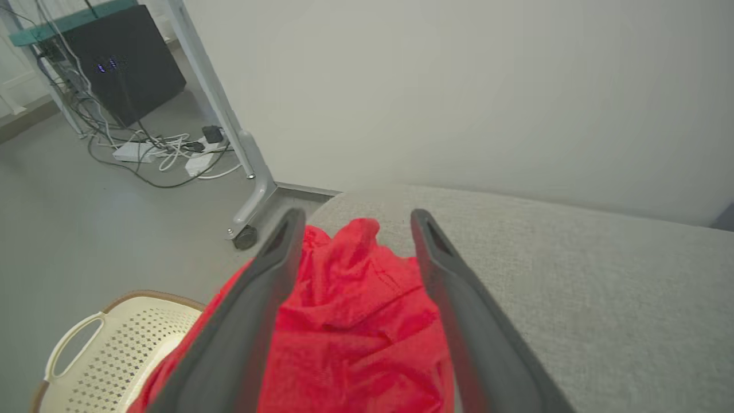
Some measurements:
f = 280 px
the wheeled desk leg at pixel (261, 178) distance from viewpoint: 84.6 centimeters.
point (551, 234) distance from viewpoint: 24.9 centimeters.
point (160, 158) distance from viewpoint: 122.5 centimeters.
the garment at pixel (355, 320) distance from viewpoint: 16.8 centimeters.
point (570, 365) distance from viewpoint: 16.8 centimeters.
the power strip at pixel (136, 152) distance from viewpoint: 127.1 centimeters.
